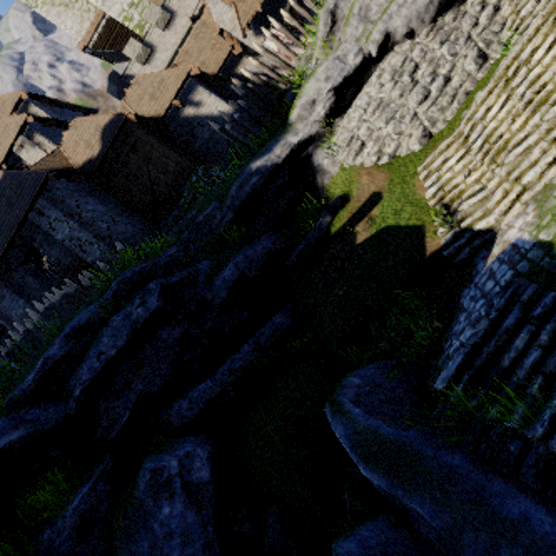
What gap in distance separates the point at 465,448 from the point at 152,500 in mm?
5287

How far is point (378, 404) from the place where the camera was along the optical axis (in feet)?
29.0

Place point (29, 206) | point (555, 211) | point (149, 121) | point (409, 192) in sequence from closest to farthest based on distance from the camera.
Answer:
1. point (555, 211)
2. point (409, 192)
3. point (29, 206)
4. point (149, 121)

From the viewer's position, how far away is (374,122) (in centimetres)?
1500

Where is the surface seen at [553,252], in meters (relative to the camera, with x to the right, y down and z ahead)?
(4.39, -0.43, 8.29)

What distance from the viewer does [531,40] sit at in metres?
10.7

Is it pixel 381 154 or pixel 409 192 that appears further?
pixel 381 154

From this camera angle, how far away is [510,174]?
10941mm

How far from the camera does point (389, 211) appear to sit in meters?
13.8

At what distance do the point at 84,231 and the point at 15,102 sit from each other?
1420cm

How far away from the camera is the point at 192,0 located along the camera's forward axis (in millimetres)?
38336

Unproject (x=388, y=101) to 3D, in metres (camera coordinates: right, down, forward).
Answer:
(3.20, -5.16, 14.83)

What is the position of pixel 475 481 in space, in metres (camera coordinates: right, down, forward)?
(2.56, 2.58, 7.06)

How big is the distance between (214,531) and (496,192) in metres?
8.51

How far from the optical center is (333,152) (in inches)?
618

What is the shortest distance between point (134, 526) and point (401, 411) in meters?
4.85

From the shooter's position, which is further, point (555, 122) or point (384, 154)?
point (384, 154)

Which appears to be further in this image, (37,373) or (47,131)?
(47,131)

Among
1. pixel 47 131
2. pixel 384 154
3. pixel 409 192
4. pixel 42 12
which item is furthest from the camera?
pixel 42 12

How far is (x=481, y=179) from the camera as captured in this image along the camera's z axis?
38.6 feet

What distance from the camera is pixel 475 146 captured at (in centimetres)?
1216

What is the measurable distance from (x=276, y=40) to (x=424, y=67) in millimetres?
5959

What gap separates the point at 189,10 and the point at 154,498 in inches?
1485
